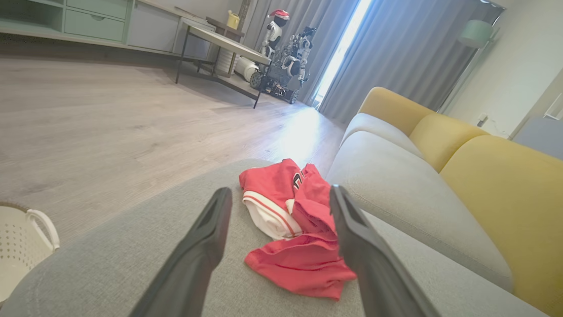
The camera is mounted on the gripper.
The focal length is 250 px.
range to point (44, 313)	18.3 centimetres
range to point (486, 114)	206.5 centimetres
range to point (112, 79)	161.6 centimetres
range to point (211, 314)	21.7 centimetres
